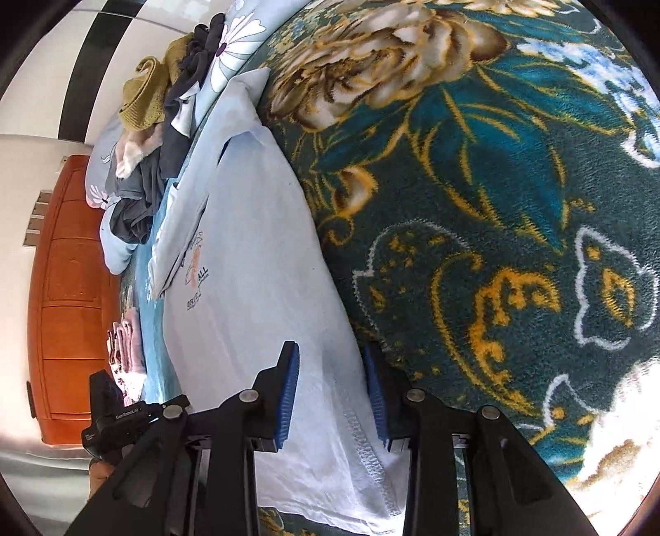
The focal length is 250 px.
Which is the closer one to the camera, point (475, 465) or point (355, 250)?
point (475, 465)

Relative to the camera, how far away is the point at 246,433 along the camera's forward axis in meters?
0.064

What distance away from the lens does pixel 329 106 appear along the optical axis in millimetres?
158

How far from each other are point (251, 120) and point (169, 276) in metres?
0.267

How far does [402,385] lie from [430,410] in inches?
0.75

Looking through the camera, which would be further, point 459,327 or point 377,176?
point 377,176

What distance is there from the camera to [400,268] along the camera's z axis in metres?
0.117

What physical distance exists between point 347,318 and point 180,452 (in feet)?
0.322

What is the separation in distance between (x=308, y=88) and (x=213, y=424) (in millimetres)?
247

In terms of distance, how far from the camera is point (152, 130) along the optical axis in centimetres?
35.5

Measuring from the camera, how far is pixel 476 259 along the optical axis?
0.306ft

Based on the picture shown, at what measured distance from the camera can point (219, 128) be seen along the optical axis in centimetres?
21.5

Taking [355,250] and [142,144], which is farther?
[142,144]

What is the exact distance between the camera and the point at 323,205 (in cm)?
15.4

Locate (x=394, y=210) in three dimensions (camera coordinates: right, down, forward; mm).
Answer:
(33, -37, 120)

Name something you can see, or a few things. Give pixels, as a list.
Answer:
- orange wooden cabinet (70,289)

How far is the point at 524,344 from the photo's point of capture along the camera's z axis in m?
0.077

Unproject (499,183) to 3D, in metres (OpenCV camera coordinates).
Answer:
(0.075, -0.044, 0.087)
